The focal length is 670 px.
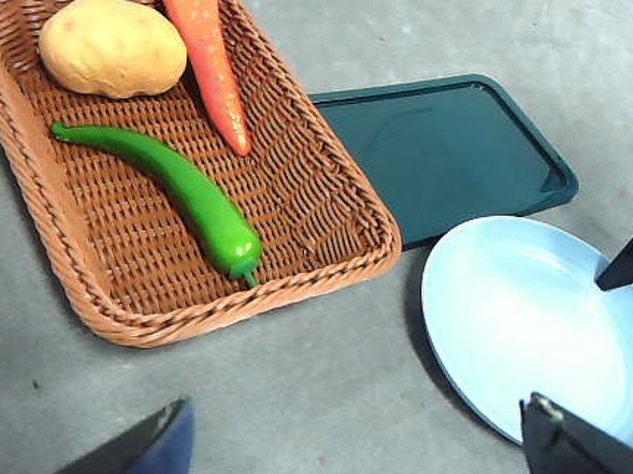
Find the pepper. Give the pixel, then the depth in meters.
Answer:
(175, 190), 0.419 meters

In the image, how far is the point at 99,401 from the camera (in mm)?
356

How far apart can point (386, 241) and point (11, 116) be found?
219mm

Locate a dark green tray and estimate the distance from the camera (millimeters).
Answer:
(445, 150), 571 millimeters

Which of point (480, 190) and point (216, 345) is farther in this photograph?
point (480, 190)

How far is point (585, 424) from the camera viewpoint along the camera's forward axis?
0.363 feet

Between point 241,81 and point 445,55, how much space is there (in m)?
0.26

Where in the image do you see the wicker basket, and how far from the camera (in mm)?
(322, 244), 441 mm

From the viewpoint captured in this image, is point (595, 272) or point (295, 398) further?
point (595, 272)

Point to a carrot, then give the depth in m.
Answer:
(206,40), 0.478 m

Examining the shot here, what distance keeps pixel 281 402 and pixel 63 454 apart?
116mm

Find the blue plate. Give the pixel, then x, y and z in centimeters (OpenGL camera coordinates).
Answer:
(526, 317), at (15.4, -5.9, -47.7)

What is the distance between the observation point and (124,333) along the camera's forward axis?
0.32m

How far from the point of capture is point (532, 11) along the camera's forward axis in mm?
784

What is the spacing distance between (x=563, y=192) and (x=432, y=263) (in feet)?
0.62

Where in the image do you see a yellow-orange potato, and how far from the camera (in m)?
(112, 49), 0.442 m

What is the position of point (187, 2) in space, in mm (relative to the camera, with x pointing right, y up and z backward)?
(-88, 161, -480)

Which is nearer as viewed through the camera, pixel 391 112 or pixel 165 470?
pixel 165 470

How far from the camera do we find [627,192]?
618mm

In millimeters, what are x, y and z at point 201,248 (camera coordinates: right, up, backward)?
(-71, -8, -423)

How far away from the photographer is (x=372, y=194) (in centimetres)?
42.4

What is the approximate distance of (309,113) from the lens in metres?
0.46

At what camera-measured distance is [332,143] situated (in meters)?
0.44
